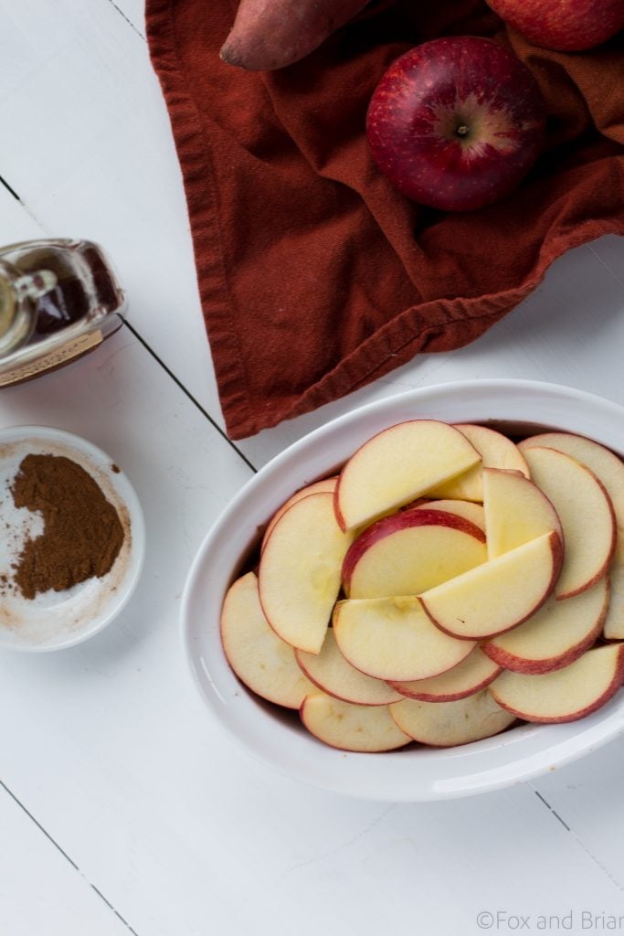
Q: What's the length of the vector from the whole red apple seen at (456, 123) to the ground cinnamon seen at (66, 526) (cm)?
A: around 25.6 centimetres
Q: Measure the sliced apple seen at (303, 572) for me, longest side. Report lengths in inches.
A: around 2.6 inches
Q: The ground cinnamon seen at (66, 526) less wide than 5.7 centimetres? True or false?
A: true
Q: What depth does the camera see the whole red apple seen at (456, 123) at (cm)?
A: around 58.8 centimetres
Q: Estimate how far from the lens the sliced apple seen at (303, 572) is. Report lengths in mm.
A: around 594 millimetres
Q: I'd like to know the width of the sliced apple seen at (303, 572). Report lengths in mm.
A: around 34 millimetres
